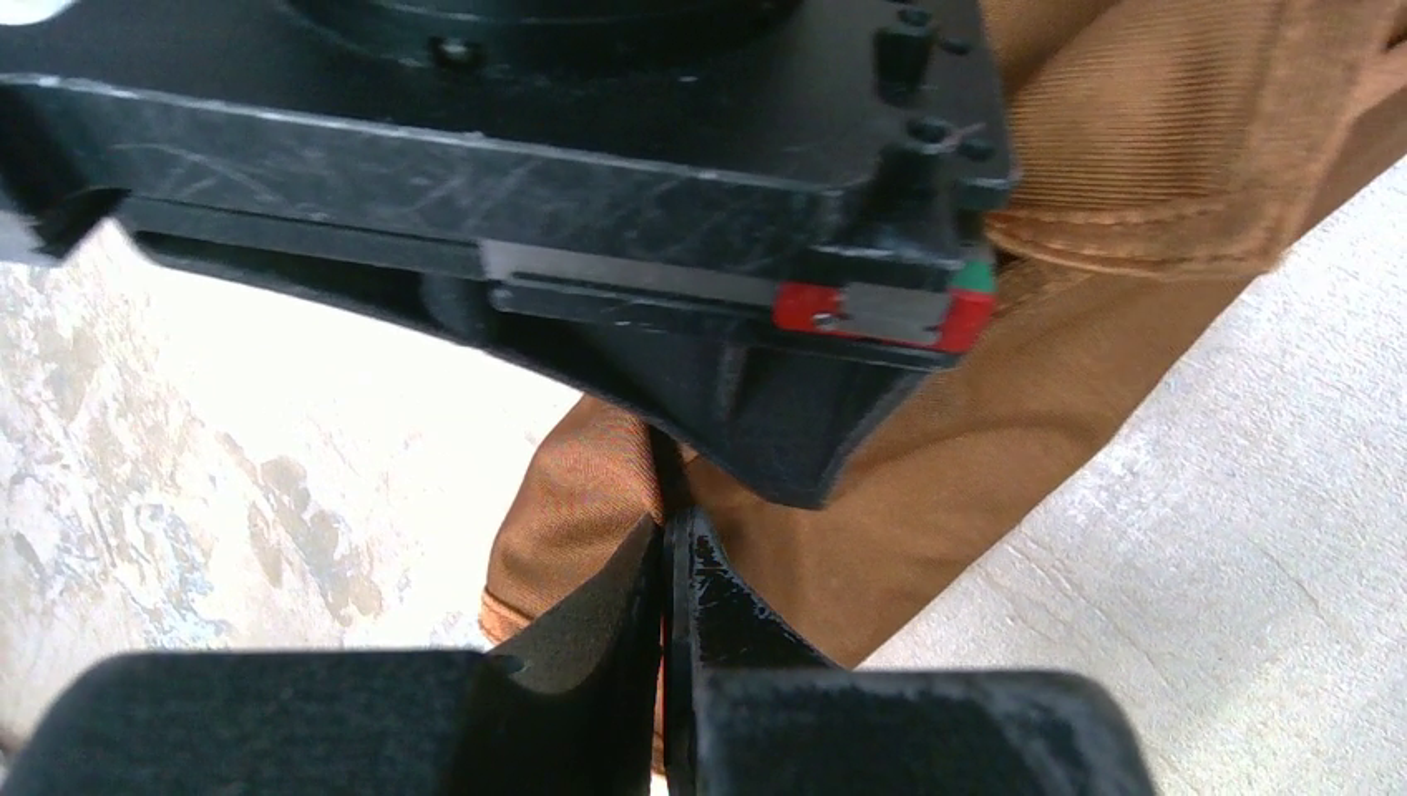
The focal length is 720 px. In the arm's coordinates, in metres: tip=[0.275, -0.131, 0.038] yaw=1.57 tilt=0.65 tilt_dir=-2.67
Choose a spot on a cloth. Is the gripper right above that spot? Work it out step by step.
Cloth: at (1208, 111)
Going straight down, the gripper lands at: (718, 480)
Gap right in the picture ~ 0.074 m
Gap up in the picture ~ 0.074 m
Picture right, in the arm's axes = (cos(yaw), sin(yaw)) = (cos(1.57), sin(1.57)) = (0.001, 1.000)
Picture up, in the arm's axes = (-sin(yaw), cos(yaw)) = (-1.000, 0.001)
Move = gap right * picture right + gap up * picture up = 0.074 * (0.001, 1.000) + 0.074 * (-1.000, 0.001) = (-0.074, 0.074) m
New position = tip + move = (0.275, -0.131) + (-0.074, 0.074) = (0.201, -0.057) m
Length of the move = sqrt((-0.074)**2 + 0.074**2) = 0.105 m
Lined up (within 0.02 m)? 0.105 >= 0.02, so no
